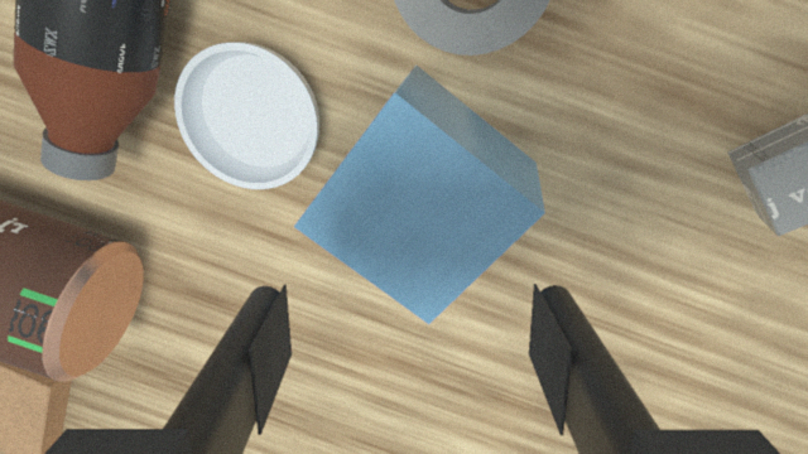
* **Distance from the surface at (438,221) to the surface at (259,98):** 4.2in
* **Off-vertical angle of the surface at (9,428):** 90°
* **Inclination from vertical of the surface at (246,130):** 90°
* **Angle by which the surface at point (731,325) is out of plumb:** 90°
